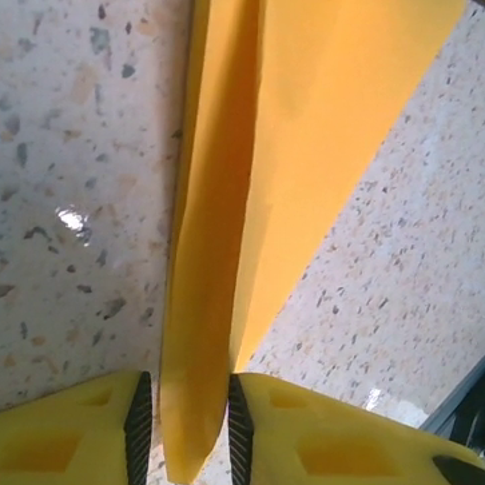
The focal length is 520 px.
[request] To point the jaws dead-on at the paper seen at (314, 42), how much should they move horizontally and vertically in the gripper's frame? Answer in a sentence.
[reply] Move 0.023m right and 0.055m up.
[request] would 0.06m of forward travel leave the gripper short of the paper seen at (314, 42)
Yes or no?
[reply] no
